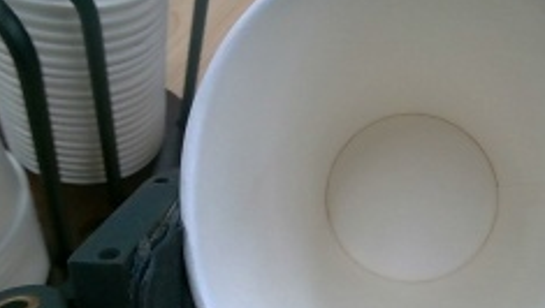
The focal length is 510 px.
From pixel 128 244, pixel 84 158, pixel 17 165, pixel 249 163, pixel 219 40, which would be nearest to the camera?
pixel 128 244

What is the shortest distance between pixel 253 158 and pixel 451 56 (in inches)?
1.72

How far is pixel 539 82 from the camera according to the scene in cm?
8.7

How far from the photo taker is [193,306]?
0.091 metres

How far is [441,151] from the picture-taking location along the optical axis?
0.128m

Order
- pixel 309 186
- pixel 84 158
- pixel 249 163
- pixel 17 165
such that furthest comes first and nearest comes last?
pixel 84 158
pixel 17 165
pixel 309 186
pixel 249 163

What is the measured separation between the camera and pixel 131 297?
71mm

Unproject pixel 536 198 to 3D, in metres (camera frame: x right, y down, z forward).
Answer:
(0.054, 0.009, 0.096)

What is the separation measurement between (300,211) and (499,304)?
49mm

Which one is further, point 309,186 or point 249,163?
point 309,186

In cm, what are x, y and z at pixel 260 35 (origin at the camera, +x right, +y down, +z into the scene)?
(-0.2, -2.0, 8.7)

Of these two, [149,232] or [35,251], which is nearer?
[149,232]

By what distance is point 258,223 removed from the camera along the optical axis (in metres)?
0.099

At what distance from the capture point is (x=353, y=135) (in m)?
0.134

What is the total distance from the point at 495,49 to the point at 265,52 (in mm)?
42

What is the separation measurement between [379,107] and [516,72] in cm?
4.0

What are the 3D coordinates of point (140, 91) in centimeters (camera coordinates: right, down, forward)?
(-5.8, -2.8, 23.7)

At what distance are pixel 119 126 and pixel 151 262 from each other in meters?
0.174

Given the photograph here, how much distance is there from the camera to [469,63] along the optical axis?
0.097 m

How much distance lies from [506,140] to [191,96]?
0.656 ft

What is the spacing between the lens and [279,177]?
10.8 cm

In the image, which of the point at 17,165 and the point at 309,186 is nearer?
the point at 309,186

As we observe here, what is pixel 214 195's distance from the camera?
0.292 feet
